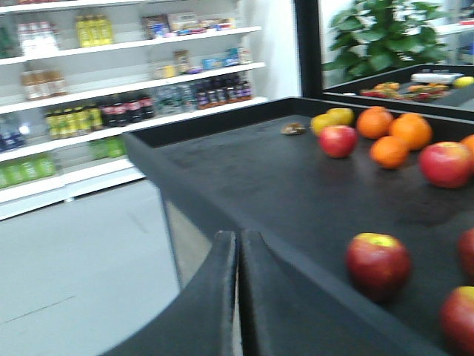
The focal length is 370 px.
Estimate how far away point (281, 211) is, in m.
0.752
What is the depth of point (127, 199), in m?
2.580
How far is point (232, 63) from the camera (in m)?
3.243
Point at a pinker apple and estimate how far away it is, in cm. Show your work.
Position in the image: (338, 139)
Edge pixels: (319, 141), (357, 141)
Size in the image = 357 - 319 = 38 px
True size ~ 9.7 cm
Distance from the camera = focal length * true size / size in the image = 370 * 9.7 / 38 = 94.4 cm
